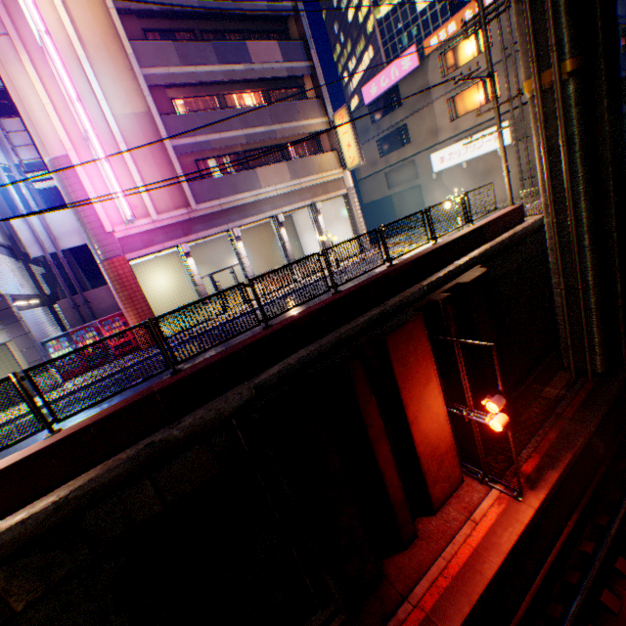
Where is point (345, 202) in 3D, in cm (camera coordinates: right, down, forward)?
(226, -759, 2159)

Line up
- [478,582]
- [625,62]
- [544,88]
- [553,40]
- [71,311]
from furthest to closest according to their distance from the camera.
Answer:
1. [625,62]
2. [71,311]
3. [544,88]
4. [553,40]
5. [478,582]

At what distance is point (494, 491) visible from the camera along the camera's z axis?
30.9 ft

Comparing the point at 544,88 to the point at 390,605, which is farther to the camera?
the point at 544,88

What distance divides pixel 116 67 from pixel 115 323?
11.7 meters

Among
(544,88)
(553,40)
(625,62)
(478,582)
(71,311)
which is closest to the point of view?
(478,582)

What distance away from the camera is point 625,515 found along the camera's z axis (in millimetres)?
8695

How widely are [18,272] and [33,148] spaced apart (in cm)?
659

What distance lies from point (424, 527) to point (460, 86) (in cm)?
2700

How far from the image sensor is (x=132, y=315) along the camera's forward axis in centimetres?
1513

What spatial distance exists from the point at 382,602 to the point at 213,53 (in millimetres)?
23161

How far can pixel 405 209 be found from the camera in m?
35.7

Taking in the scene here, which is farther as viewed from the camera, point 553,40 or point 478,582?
point 553,40

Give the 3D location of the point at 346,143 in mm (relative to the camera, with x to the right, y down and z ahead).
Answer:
(2094, -10530, 19422)

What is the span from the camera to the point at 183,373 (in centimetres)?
658

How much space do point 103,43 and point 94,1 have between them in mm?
1646

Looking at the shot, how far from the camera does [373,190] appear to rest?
107 ft

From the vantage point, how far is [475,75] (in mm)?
21328

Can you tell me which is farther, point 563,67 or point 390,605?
point 563,67

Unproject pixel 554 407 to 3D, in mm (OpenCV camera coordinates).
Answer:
(9015, 3529, 11703)

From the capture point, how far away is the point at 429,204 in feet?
91.9

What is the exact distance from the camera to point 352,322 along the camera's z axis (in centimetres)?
849

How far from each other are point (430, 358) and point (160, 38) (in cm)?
2054
